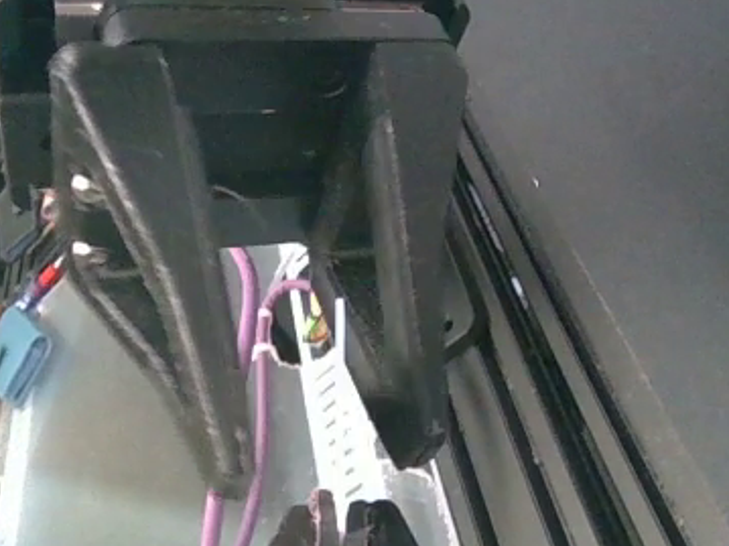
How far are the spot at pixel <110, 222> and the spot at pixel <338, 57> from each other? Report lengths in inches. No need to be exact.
2in
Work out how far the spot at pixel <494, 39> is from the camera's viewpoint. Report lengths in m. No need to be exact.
0.47m
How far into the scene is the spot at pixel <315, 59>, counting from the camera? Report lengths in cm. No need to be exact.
15cm
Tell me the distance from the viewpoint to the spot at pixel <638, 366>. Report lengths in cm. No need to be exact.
32cm
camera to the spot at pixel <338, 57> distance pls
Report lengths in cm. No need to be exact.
15cm
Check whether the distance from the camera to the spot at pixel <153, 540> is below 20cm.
no
